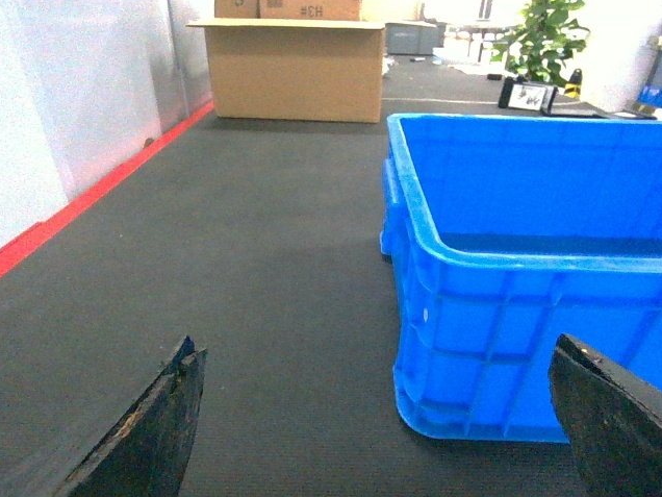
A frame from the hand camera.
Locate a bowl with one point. I can't tell, because I don't see any bowl.
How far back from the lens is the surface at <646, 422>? 71 mm.
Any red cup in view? No.
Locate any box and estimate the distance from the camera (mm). <518, 312>, 250 mm
